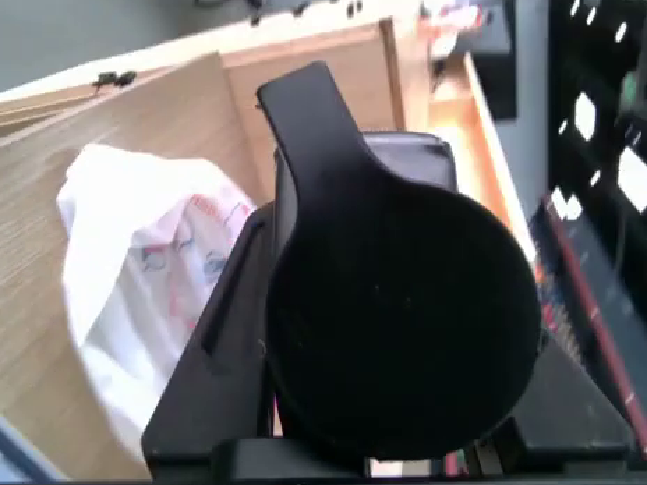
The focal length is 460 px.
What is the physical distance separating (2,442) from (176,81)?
461mm

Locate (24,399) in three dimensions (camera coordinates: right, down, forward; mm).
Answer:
(-237, 124, 349)

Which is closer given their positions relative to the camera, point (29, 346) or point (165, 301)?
point (29, 346)

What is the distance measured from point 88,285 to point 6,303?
0.069 metres

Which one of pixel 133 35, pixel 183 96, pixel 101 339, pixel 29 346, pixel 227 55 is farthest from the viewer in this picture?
pixel 133 35

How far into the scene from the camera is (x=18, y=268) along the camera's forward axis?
1.156 ft

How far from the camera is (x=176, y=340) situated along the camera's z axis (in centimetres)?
53.5

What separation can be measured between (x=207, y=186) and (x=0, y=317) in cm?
21.6

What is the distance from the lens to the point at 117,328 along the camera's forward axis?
0.440 m

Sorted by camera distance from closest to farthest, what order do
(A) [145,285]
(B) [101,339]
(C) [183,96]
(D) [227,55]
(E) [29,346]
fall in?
1. (E) [29,346]
2. (B) [101,339]
3. (A) [145,285]
4. (C) [183,96]
5. (D) [227,55]

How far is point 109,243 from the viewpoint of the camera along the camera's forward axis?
13.79 inches

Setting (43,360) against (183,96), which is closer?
(43,360)

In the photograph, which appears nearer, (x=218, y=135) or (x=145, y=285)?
(x=145, y=285)

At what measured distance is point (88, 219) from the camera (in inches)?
14.36

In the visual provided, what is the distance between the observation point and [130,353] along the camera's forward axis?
1.484 ft

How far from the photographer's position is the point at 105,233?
1.163 feet

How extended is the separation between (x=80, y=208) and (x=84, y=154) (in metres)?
0.055

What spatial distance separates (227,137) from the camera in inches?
28.41

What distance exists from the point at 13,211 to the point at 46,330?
103 millimetres

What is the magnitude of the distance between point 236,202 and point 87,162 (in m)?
0.164

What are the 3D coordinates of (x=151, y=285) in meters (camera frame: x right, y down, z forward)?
(-0.192, 0.047, 0.500)

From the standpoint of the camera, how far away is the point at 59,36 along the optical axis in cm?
132.2

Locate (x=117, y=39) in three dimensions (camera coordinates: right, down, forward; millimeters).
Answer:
(-727, -717, 1570)
